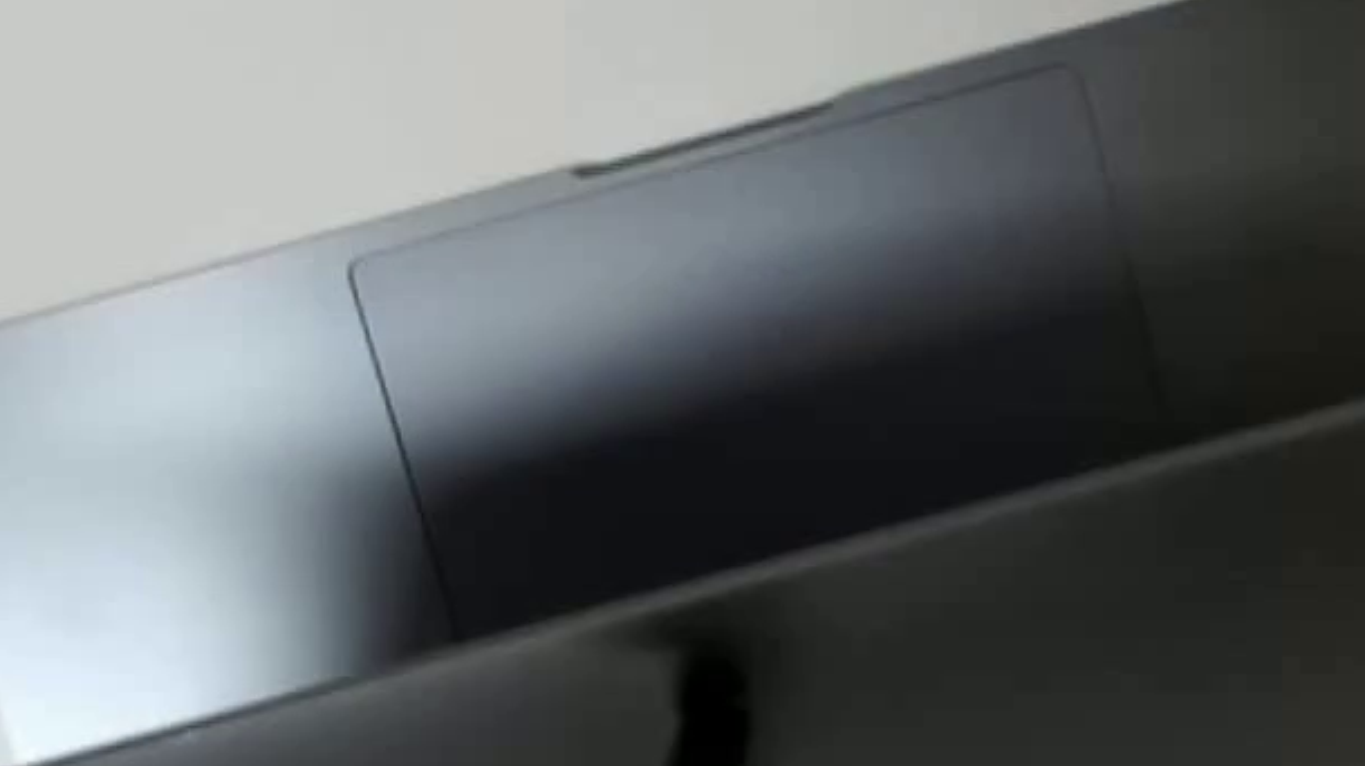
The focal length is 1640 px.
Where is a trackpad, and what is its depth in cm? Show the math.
Pixel: (783, 346)
Opposite edges: (404, 448), (1121, 251)
Apparent size = sqrt((1121 - 404)**2 + (448 - 251)**2) = 744 px
Actual size ~ 13.6 cm
Depth = focal length * actual size / apparent size = 1640 * 13.6 / 744 = 30.0 cm
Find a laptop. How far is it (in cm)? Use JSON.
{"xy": [1162, 229], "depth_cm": 30.1}
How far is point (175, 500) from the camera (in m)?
0.30
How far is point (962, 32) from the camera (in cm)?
30.3
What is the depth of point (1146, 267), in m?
0.30
